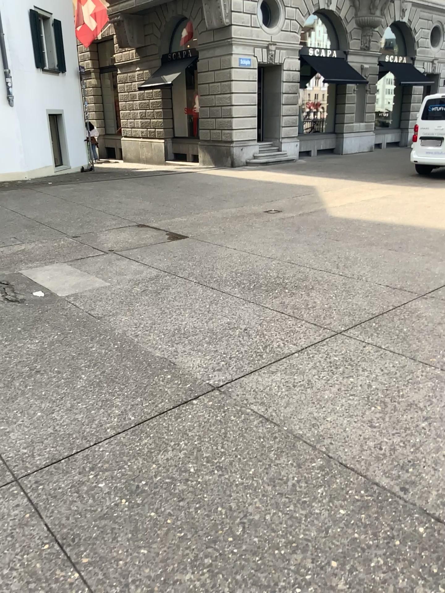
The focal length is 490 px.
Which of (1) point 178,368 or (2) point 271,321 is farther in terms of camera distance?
(2) point 271,321

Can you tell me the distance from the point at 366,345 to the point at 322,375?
51 cm

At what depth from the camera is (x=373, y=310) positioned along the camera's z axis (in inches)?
146

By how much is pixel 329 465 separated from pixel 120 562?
3.05ft

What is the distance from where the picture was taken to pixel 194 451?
2.24 m

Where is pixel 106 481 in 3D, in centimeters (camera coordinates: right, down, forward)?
(-48, 81, 207)

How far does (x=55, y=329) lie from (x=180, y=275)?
1446mm

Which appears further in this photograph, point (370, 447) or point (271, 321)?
point (271, 321)

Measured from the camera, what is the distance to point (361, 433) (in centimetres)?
231

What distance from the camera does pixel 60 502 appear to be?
6.45 ft

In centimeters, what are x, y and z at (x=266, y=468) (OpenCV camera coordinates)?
(19, 77, 212)

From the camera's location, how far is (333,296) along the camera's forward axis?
4020mm

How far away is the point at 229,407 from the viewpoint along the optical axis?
101 inches

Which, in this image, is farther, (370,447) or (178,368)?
(178,368)

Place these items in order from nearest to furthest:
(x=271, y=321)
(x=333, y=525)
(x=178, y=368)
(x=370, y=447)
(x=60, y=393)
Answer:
(x=333, y=525)
(x=370, y=447)
(x=60, y=393)
(x=178, y=368)
(x=271, y=321)

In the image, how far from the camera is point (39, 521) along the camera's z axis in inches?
74.1

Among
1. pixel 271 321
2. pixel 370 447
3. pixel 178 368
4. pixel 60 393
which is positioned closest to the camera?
pixel 370 447

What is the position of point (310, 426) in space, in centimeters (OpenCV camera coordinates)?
(43, 66, 238)

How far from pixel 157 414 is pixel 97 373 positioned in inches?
24.7

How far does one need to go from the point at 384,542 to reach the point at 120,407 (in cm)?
144

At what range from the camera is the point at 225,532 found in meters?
1.80

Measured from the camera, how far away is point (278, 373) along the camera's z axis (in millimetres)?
2891

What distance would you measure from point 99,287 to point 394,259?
287cm
